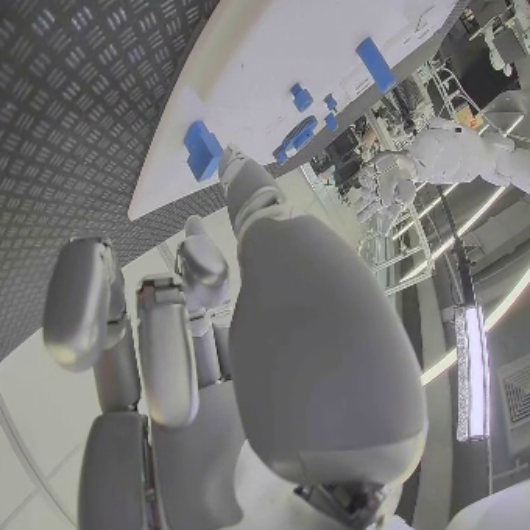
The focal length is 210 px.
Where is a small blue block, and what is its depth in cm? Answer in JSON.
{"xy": [201, 144], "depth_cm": 12.2}
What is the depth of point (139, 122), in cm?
9.6
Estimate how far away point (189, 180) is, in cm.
19.8
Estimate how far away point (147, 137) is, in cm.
11.1
